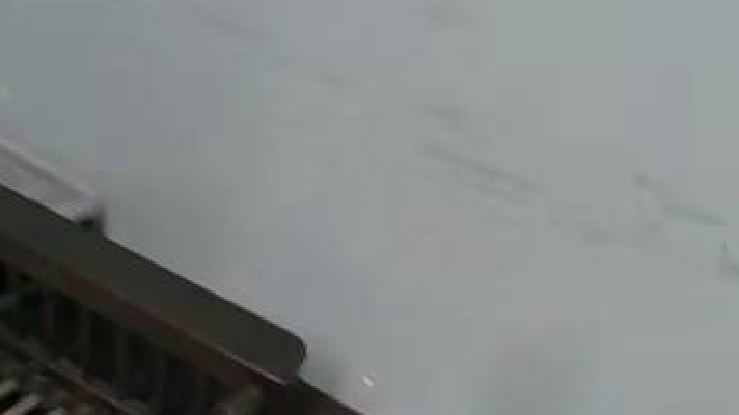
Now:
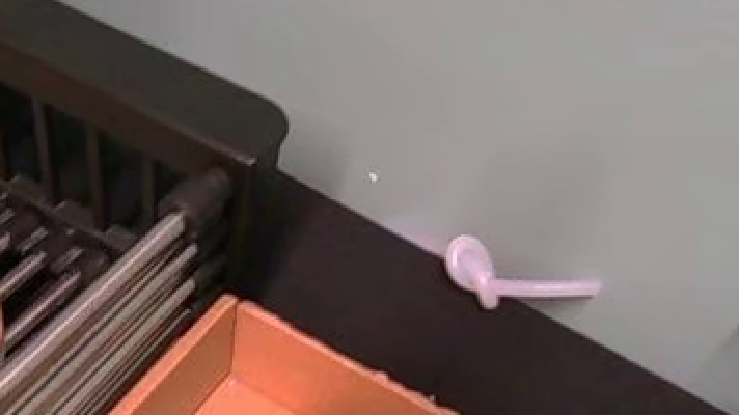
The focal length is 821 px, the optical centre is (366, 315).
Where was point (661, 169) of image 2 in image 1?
[584, 386]
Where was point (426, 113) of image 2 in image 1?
[410, 337]
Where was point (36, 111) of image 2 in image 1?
[119, 334]
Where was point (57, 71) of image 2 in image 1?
[144, 311]
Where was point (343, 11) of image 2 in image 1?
[349, 262]
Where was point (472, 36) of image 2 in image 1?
[443, 286]
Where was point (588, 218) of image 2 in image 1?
out of view
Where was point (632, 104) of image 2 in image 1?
[560, 339]
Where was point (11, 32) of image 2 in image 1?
[112, 281]
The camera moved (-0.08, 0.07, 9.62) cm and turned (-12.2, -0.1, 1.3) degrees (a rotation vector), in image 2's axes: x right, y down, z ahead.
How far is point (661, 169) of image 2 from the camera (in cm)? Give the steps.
Same point in image 1: (584, 386)
Lens distortion: small
With the camera's turn undone = (584, 386) rotated by (12.2, 0.1, -1.3) degrees = (586, 205)
Disparity in x = 586 - 661 = -75 px
Pixels from centre = 586 - 366 = 220 px
Depth = (focal length × move right - pixels from centre × move ahead) / disparity = (821 × (-0.08) - 220 × 9.62) / (-75) = (-65.68 - 2116.4) / (-75) = -2182.08 / (-75) = 29.1 cm
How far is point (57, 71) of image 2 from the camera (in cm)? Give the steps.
Same point in image 1: (144, 311)
Lens distortion: small
With the camera's turn undone = (144, 311) rotated by (12.2, 0.1, -1.3) degrees = (138, 139)
Disparity in x = 138 - 57 = 81 px
Pixels from centre = 138 - 366 = -228 px
Depth = (focal length × move right - pixels from centre × move ahead) / disparity = (821 × (-0.08) - (-228) × 9.62) / 81 = (-65.68 - (-2193.36)) / 81 = 2127.68 / 81 = 26.3 cm
